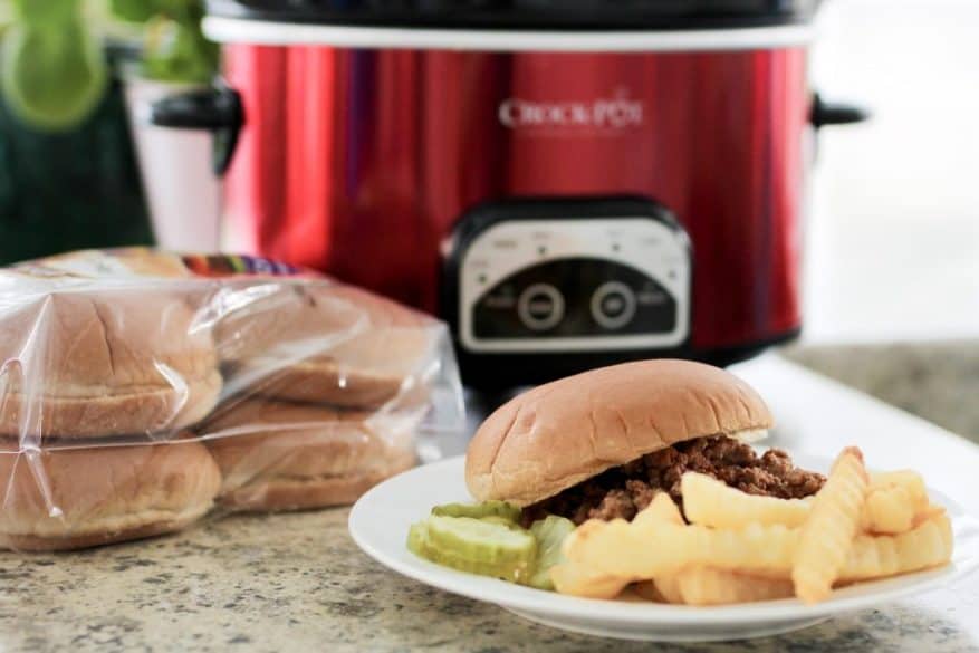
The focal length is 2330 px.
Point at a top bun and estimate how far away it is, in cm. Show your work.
Location: (602, 424)
Edges: (466, 464), (749, 386)
Apparent size = sqrt((749 - 466)^2 + (464 - 386)^2) = 294 px
Physical size ≈ 9.7 cm
Distance from the camera = focal length * physical size / apparent size = 2330 * 9.7 / 294 = 76.9 cm
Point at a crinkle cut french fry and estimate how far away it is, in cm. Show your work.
Location: (678, 548)
Edges: (566, 546), (794, 548)
Apparent size = sqrt((794 - 566)^2 + (548 - 546)^2) = 228 px
Physical size ≈ 6.9 cm
Distance from the camera = focal length * physical size / apparent size = 2330 * 6.9 / 228 = 70.5 cm
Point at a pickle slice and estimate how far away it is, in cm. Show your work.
Location: (474, 546)
Edges: (409, 534), (535, 558)
Apparent size = sqrt((535 - 409)^2 + (558 - 534)^2) = 128 px
Physical size ≈ 4.1 cm
Distance from the camera = focal length * physical size / apparent size = 2330 * 4.1 / 128 = 74.6 cm
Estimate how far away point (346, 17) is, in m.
0.972
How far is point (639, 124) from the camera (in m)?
0.986
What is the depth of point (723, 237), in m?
1.019
